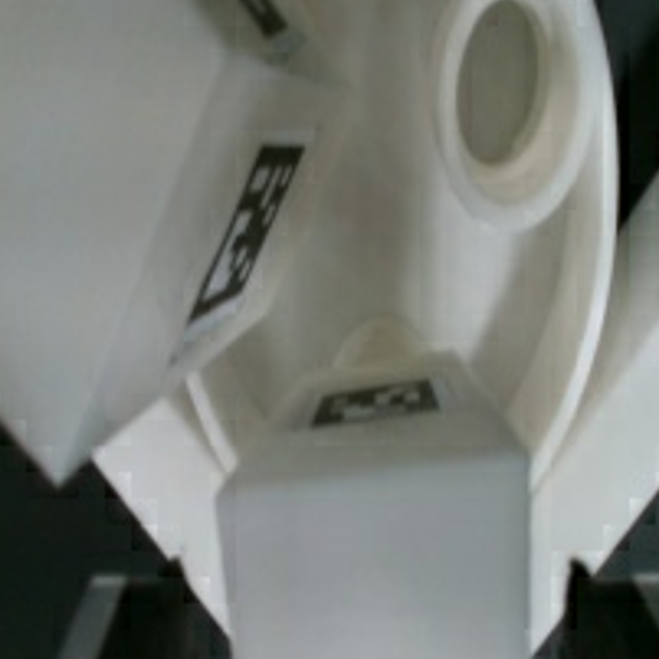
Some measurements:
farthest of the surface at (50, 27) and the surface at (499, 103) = the surface at (499, 103)
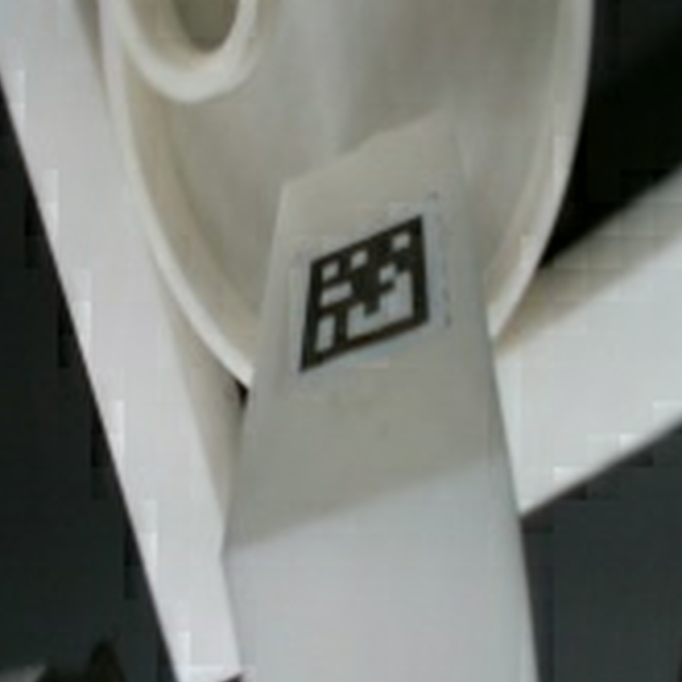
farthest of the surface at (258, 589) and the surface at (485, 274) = the surface at (485, 274)
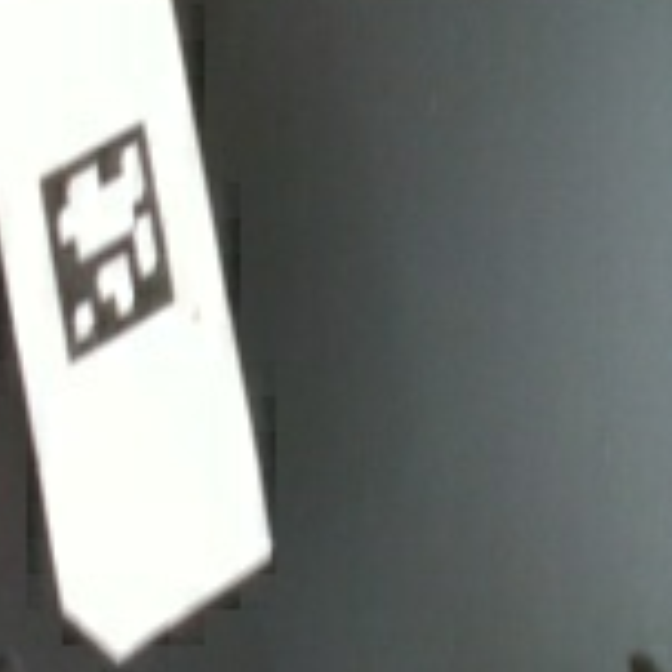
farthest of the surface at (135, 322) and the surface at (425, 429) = the surface at (425, 429)
